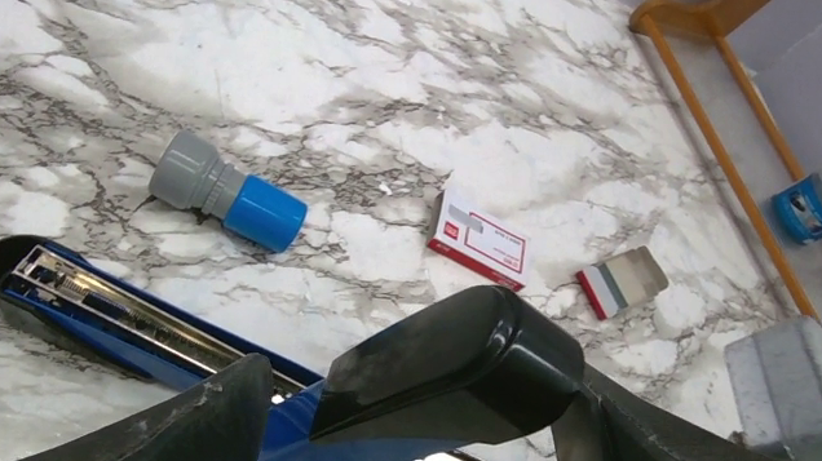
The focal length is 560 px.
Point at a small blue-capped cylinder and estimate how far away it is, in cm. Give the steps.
Position in the image: (198, 182)
Endpoints: (161, 157), (294, 236)
Size in pixels = sqrt((294 - 161)**2 + (236 - 157)**2) = 155 px
Real size ~ 6.4 cm
Depth = focal length * real size / size in pixels = 560 * 6.4 / 155 = 23.1 cm
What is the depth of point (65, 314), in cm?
19.3
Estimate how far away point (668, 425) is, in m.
0.094
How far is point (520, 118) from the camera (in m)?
0.434
